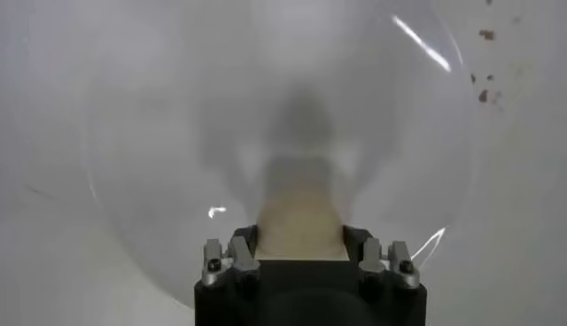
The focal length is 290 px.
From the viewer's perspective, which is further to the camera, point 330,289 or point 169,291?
point 169,291

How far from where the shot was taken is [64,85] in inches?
9.34

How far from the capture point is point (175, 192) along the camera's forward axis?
0.247 metres

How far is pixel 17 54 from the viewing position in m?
0.233

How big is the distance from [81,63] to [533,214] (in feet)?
1.422

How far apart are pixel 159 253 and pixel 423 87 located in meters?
0.271

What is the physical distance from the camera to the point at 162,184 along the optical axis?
244 millimetres

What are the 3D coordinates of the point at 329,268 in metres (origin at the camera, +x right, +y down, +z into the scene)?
(0.023, 0.056, 0.156)

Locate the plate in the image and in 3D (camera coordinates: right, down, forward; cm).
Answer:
(177, 132), at (-9.2, -2.7, 24.3)

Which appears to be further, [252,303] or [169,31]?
[169,31]

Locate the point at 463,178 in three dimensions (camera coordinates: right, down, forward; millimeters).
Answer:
(165, 13, 268)

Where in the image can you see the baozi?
[299, 217]

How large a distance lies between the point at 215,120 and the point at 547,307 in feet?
1.225

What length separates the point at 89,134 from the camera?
0.737ft

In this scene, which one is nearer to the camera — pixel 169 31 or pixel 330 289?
pixel 330 289

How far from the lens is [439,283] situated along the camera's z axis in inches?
10.95

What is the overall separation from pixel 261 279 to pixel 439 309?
0.227 metres

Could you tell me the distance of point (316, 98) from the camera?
0.829 feet

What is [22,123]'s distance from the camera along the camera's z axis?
0.778 feet
